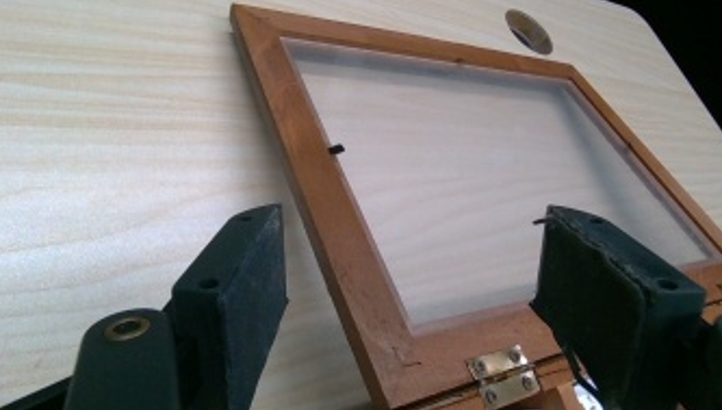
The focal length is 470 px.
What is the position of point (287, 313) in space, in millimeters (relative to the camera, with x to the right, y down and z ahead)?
(-28, 41, 177)

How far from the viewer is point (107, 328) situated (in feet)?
0.220

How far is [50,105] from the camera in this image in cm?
17.7

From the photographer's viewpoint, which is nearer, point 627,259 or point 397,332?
point 627,259

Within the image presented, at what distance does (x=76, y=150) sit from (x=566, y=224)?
16.7 centimetres

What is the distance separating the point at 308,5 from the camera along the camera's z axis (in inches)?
10.81

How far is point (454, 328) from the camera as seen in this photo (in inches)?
5.91

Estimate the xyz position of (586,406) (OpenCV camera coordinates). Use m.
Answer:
(0.085, 0.076, 0.171)

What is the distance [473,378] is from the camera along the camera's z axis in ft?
0.460

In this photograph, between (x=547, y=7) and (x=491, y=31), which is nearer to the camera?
(x=491, y=31)

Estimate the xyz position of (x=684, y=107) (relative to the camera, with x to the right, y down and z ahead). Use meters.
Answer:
(0.326, -0.098, 0.465)

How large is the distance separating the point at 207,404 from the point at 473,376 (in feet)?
0.303

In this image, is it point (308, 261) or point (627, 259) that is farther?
point (308, 261)

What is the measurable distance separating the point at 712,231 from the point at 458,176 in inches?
6.22

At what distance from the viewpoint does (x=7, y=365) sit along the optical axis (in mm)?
134

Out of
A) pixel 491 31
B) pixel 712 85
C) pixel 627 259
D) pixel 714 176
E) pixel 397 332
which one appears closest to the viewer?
pixel 627 259

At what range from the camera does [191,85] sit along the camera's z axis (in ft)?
0.688

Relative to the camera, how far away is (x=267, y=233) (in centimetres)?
9.3

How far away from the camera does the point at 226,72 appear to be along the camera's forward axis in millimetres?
222

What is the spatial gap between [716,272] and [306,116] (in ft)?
0.737

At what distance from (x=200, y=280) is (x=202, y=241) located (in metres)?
0.110

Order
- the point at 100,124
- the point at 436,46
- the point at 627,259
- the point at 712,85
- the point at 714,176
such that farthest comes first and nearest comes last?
the point at 712,85 > the point at 714,176 > the point at 436,46 > the point at 100,124 > the point at 627,259

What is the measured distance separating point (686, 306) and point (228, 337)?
0.068 metres
